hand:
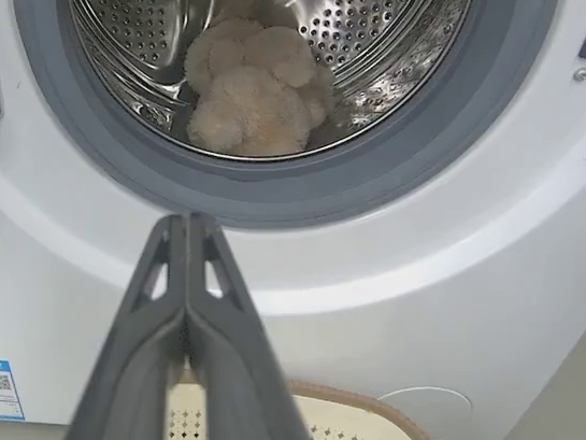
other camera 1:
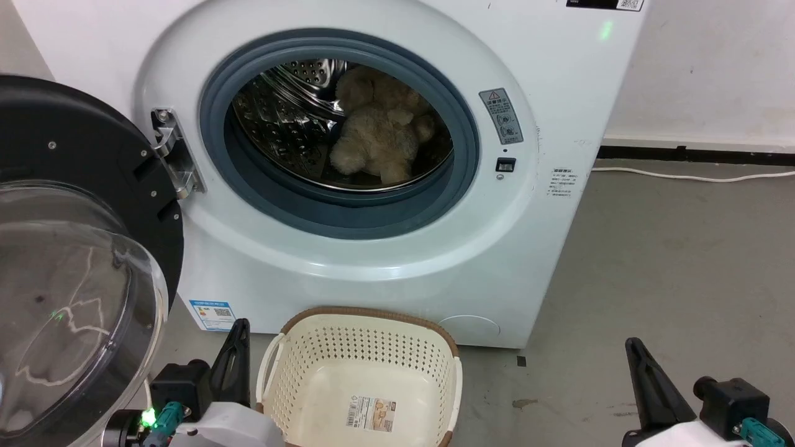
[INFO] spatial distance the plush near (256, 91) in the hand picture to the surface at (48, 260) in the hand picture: 0.31m.
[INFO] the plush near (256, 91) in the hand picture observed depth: 0.61m.
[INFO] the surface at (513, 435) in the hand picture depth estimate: 0.69m.
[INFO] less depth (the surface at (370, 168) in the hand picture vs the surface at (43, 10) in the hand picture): The surface at (43, 10) in the hand picture.
